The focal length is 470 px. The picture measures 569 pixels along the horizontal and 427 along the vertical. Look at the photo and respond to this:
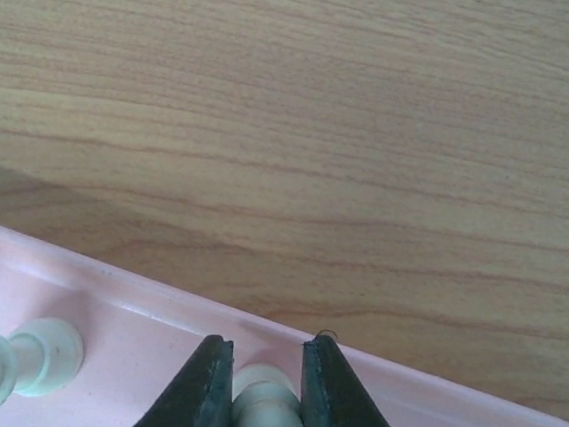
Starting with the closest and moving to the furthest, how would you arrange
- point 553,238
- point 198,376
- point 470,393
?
point 198,376 → point 470,393 → point 553,238

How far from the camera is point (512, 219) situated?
126mm

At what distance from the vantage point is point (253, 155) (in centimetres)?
12.7

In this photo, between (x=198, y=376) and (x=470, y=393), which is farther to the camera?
(x=470, y=393)

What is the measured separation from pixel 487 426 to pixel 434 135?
0.243ft

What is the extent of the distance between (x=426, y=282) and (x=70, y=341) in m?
0.090

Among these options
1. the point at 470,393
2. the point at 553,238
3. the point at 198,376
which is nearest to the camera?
the point at 198,376

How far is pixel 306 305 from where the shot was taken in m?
0.121

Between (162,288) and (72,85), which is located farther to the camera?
(72,85)

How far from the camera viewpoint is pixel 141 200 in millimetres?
124

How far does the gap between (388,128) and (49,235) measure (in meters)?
0.097

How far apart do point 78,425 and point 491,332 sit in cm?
10.5

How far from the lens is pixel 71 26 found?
5.23 inches

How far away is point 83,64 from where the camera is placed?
13.1 cm

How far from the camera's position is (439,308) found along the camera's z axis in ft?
0.398

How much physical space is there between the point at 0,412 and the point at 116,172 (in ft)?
0.217

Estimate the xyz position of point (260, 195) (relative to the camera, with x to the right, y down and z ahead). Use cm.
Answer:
(-0.7, -0.5, 12.5)

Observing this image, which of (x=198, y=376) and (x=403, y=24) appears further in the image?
(x=403, y=24)

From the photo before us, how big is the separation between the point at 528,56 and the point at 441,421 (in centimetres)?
10.3

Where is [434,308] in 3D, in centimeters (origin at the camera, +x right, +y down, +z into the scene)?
(3.8, 2.4, 12.1)

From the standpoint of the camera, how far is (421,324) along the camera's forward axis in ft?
0.395

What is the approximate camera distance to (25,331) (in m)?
0.102

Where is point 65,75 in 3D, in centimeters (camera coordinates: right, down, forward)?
(-6.4, -4.0, 13.0)
